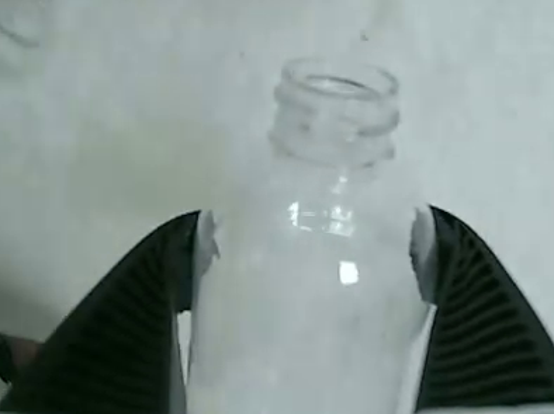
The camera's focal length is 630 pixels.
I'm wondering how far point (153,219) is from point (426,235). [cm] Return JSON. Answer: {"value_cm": 10.6}
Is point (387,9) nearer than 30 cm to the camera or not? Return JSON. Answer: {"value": true}
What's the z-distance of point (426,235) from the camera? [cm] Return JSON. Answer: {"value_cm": 12.8}
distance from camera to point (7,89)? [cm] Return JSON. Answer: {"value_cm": 19.2}
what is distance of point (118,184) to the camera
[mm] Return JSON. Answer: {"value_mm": 203}
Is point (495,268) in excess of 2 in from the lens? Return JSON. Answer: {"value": true}
